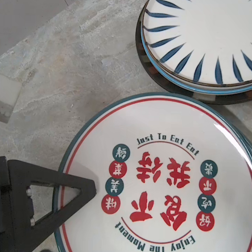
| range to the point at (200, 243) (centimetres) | 21.5 |
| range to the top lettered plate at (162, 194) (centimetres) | 23.8 |
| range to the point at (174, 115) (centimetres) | 24.9 |
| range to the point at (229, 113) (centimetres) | 27.3 |
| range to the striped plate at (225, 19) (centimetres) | 29.3 |
